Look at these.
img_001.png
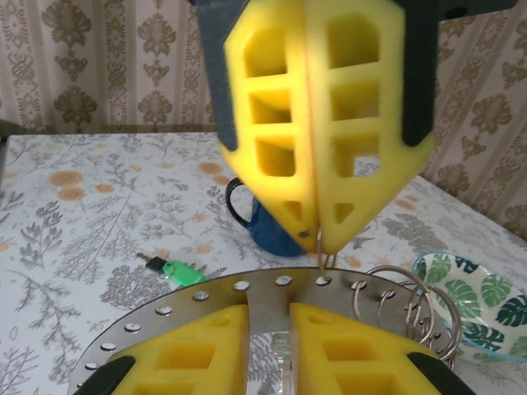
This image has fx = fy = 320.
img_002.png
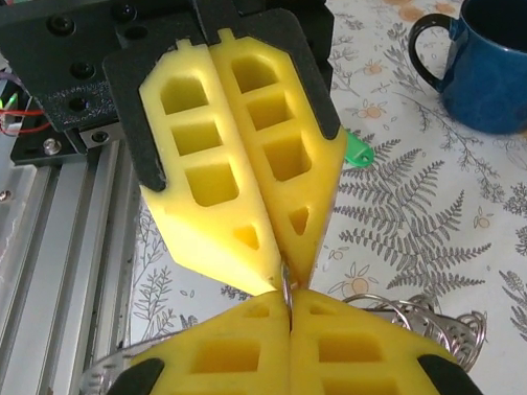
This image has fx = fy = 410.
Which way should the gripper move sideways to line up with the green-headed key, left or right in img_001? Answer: Left.
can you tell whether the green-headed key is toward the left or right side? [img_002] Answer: Right.
